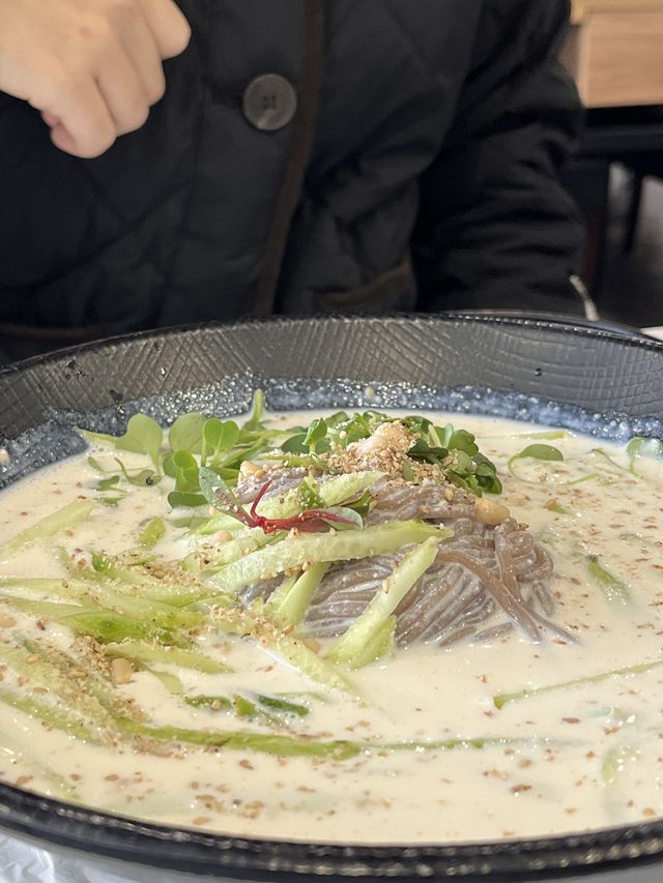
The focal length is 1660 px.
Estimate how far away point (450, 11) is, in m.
0.74
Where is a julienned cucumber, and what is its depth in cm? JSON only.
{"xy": [323, 550], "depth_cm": 44.9}
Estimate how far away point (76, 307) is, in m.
0.72
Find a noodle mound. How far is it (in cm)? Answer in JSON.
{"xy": [455, 582], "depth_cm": 45.4}
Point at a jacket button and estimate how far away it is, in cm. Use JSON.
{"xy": [269, 101], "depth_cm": 68.0}
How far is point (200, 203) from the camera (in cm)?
70.7
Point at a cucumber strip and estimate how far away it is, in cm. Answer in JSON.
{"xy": [300, 744], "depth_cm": 40.1}
